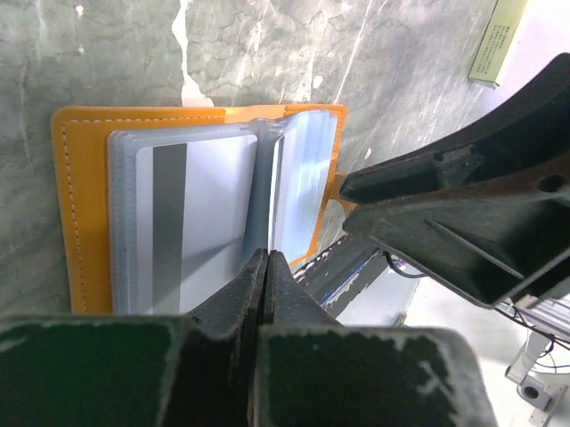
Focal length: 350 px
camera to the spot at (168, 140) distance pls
~11.1 cm
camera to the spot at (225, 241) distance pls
~15.6 cm
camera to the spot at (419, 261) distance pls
~16.8 cm
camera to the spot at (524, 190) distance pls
~13.3 cm
